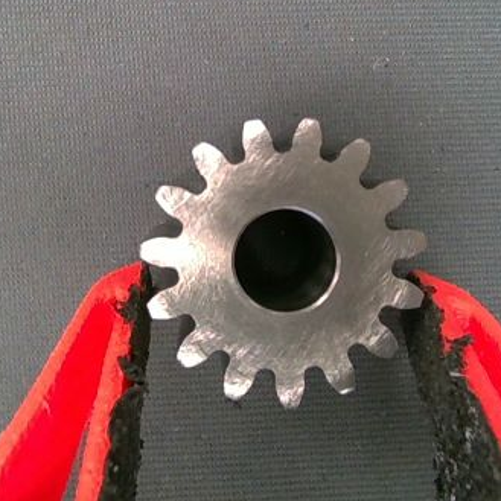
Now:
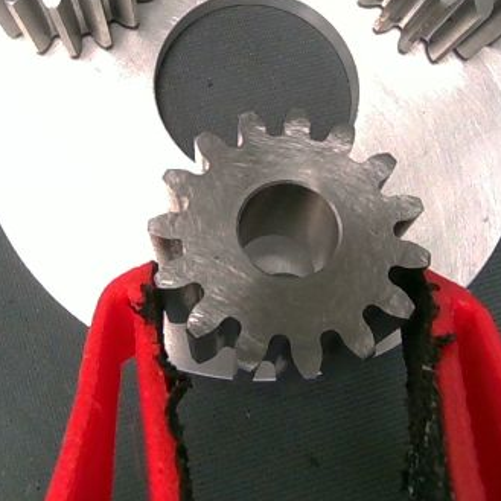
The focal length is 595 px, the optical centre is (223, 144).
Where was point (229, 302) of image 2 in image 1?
moved
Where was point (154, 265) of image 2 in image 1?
on the gripper
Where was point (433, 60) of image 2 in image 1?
out of view
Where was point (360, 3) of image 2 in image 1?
out of view
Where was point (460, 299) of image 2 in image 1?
on the gripper
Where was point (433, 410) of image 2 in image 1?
on the gripper
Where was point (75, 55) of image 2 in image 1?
out of view
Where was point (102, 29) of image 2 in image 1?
out of view
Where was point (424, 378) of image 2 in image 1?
on the gripper
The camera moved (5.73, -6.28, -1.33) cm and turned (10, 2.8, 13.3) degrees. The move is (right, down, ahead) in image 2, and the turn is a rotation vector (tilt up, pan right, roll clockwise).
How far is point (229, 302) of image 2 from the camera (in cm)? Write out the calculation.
In image 1: it moved, so can't triangulate
Estimated depth ≈ 8.2 cm
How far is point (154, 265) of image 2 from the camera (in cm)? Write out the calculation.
In image 1: it moves with the camera, so can't triangulate
Estimated depth ≈ 8.9 cm
